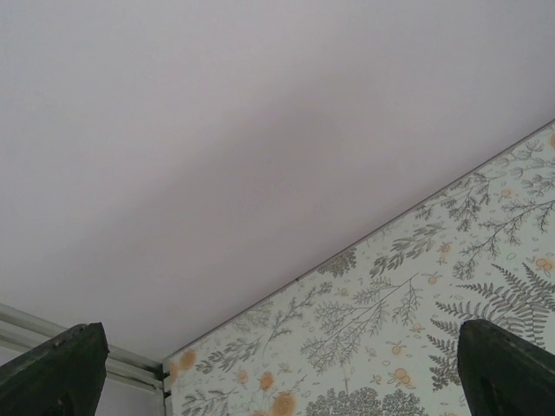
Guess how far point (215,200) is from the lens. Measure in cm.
Close to 41.4 cm.
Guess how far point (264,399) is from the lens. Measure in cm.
Close to 44.8 cm.
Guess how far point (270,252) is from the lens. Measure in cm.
Close to 49.2 cm.
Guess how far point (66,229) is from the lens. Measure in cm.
Close to 38.4 cm.
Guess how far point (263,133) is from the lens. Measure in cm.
Close to 37.7 cm.
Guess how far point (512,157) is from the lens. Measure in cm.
Close to 45.8 cm.
